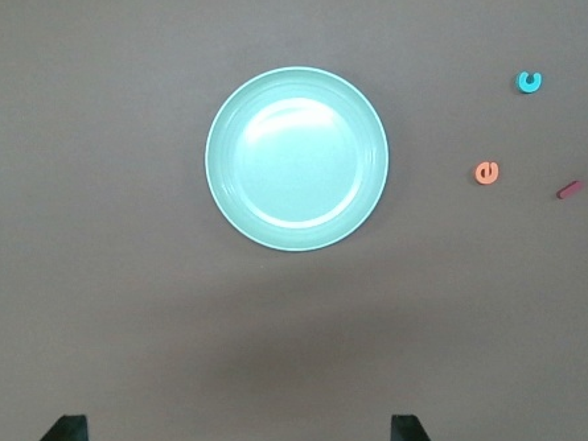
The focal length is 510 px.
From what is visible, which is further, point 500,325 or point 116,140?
point 500,325

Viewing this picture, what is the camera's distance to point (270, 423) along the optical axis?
61.4 cm

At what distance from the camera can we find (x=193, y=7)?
55.7 cm

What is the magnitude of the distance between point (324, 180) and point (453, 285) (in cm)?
19.6

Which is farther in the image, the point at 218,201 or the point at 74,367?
the point at 74,367

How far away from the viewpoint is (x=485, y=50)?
57.2 centimetres

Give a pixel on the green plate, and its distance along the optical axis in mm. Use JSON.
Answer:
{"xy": [296, 159], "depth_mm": 572}

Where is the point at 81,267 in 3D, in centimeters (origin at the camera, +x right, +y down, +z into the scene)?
(-24.9, 5.5, 58.6)

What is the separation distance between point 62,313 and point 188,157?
0.24m

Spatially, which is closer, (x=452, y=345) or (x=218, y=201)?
(x=218, y=201)

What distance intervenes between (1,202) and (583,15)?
682 mm

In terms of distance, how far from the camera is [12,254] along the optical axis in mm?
581

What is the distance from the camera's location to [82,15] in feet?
1.82

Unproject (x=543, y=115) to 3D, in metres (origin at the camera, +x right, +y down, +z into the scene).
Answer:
(0.278, -0.117, 0.582)

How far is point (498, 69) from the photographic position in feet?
1.89

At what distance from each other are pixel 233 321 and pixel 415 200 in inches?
9.97

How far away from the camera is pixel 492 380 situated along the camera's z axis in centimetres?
61.5

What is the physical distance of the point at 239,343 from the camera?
0.60 meters
